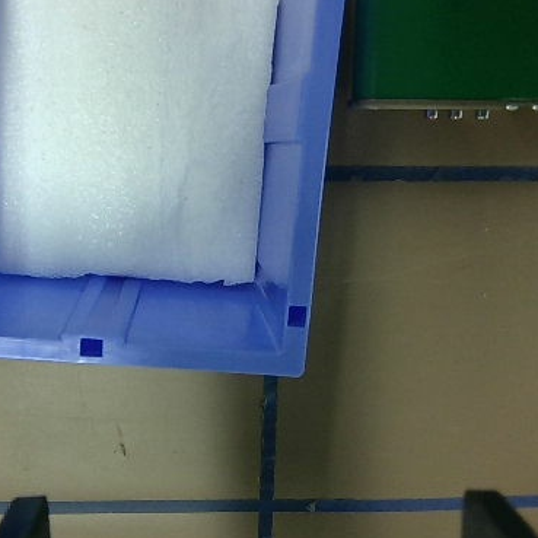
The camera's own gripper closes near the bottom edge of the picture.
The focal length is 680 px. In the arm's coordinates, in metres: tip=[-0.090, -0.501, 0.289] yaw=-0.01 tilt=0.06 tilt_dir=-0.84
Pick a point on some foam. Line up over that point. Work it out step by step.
Foam: pixel (130, 25)
Where the gripper would land: (211, 328)
Gap right in the picture ≈ -0.040 m
Gap up in the picture ≈ 0.159 m
Picture right, in the arm's axes = (cos(yaw), sin(yaw)) = (cos(-0.01), sin(-0.01)) = (1.000, -0.010)
Picture up, in the arm's axes = (-sin(yaw), cos(yaw)) = (0.010, 1.000)
Move = gap right × picture right + gap up × picture up = -0.040 × (1.000, -0.010) + 0.159 × (0.010, 1.000) = (-0.038, 0.159) m
Goal = tip + move = (-0.090, -0.501) + (-0.038, 0.159) = (-0.128, -0.342) m
Distance to move = √((-0.038)² + 0.159²) = 0.163 m
Lined up before the move (within 0.02 m)? 0.163 ≥ 0.02, so no
